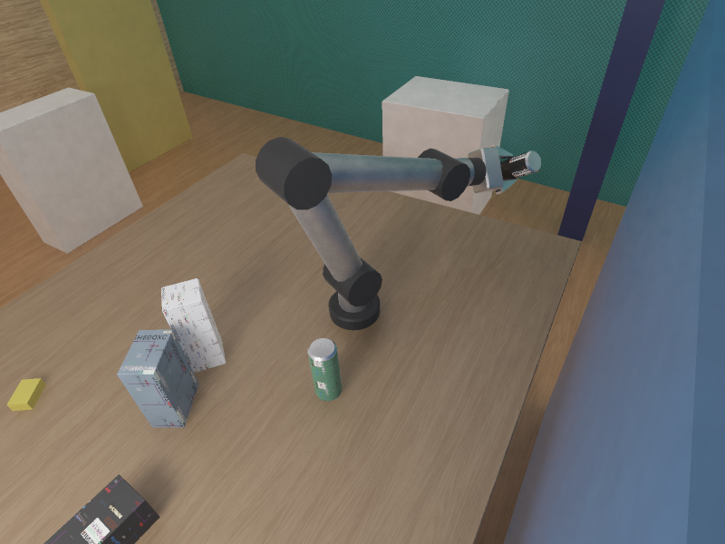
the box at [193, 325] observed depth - 87.5 cm
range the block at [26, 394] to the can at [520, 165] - 117.9 cm
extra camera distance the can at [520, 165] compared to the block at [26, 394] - 19.6 cm
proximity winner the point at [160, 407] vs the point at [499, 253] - the point at [160, 407]
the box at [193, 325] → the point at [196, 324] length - 0.5 cm
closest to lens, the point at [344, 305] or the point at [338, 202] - the point at [344, 305]
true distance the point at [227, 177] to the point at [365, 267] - 84.1 cm
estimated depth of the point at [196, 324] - 87.6 cm
